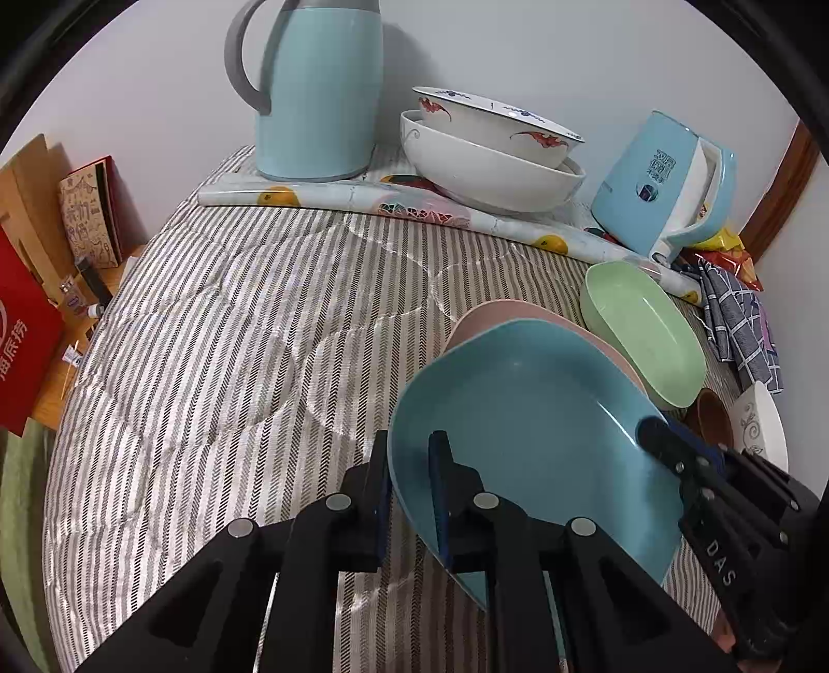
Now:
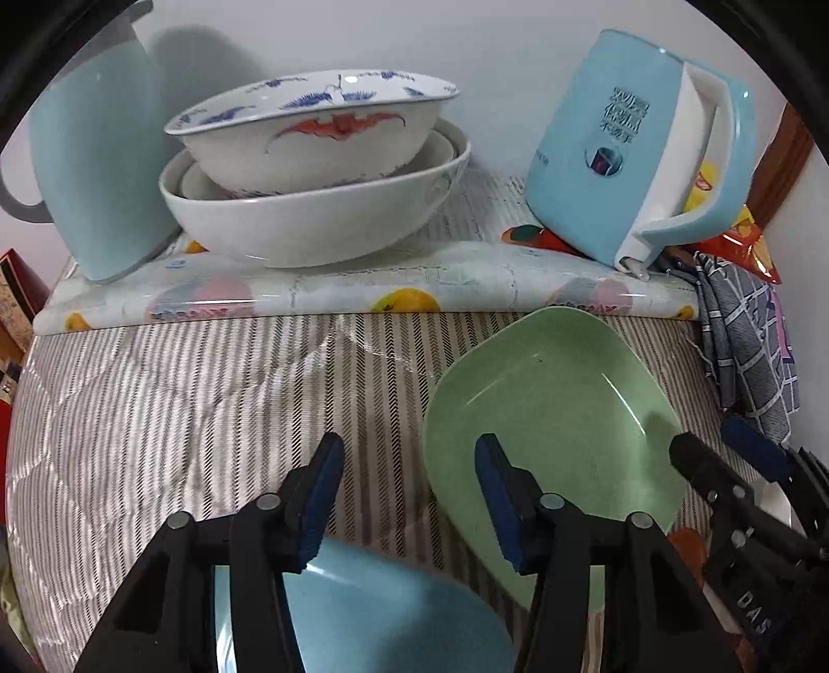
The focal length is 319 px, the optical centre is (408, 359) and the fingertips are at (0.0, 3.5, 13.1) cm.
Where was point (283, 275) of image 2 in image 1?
[477, 211]
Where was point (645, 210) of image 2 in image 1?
[669, 224]
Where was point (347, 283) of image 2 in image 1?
[524, 224]
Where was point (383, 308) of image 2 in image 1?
[540, 244]
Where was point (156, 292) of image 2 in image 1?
[386, 192]
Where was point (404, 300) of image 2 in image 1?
[552, 241]
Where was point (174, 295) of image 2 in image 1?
[406, 198]
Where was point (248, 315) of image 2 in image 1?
[459, 226]
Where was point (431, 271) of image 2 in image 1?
[563, 231]
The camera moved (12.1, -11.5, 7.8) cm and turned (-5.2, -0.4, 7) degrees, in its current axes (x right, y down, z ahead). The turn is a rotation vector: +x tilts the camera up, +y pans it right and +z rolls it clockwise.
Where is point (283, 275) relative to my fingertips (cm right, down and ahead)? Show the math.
Same point in image 1: (477, 211)
Lens distortion: too large to triangulate
Depth by eye ≈ 16.2 cm
Right of the camera ≈ -6.9 cm
Down from the camera ≈ -4.7 cm
Offset = (right, down, depth) − fingertips = (-6.9, -4.7, 16.2) − (0.0, 3.5, 13.1) = (-6.9, -8.2, 3.1) cm
If I closed now, would that point be between the fingertips? no
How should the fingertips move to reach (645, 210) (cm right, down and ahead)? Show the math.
Same point in image 1: (669, 224)
Lens distortion: too large to triangulate
Depth by eye ≈ 16.2 cm
Right of the camera ≈ 16.9 cm
Down from the camera ≈ -10.7 cm
Offset = (right, down, depth) − fingertips = (16.9, -10.7, 16.2) − (0.0, 3.5, 13.1) = (16.9, -14.2, 3.1) cm
If I closed now, would that point be between the fingertips? no
